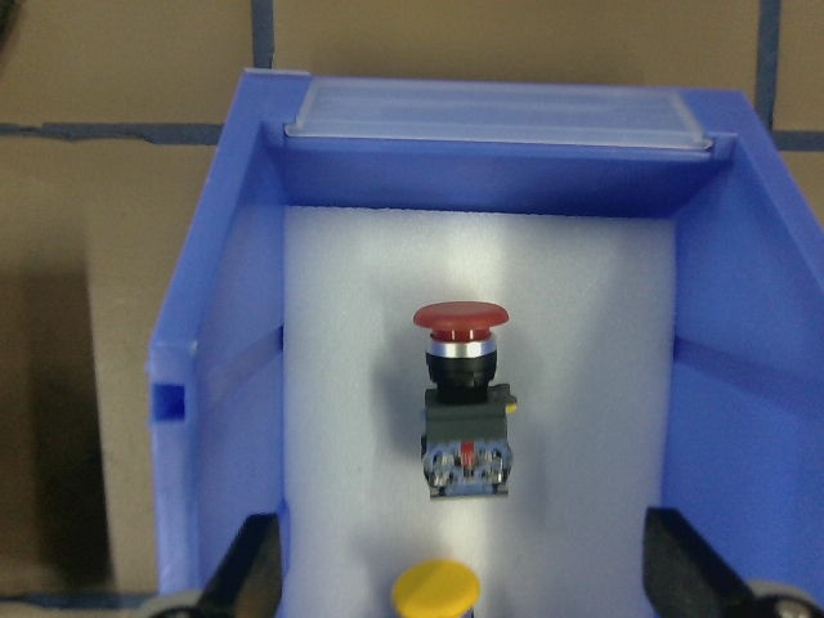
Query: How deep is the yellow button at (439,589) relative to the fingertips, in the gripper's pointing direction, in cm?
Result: 9.0 centimetres forward.
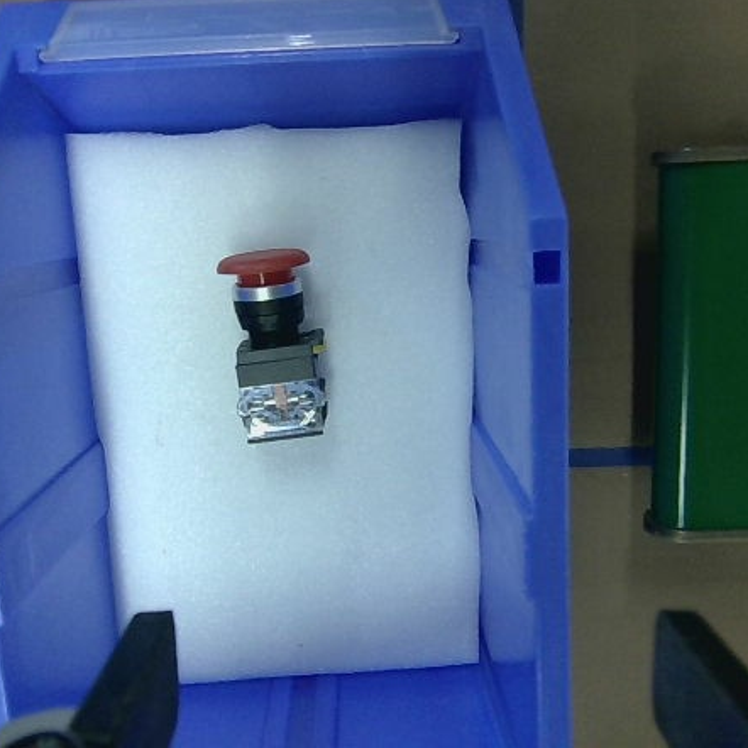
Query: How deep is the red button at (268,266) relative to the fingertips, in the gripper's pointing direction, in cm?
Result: 15.9 centimetres forward.
